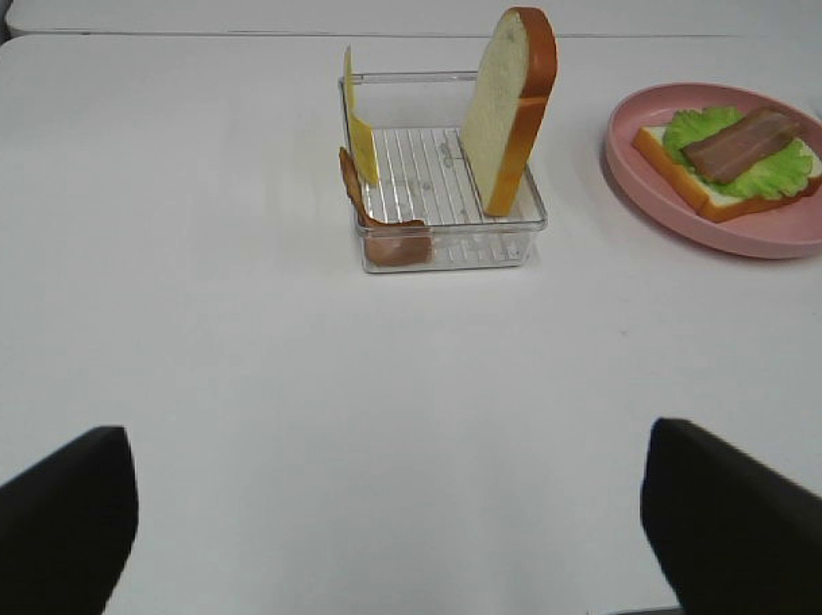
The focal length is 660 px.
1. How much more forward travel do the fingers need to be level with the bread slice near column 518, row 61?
~382 mm
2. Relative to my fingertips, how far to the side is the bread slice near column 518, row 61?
Right: 94 mm
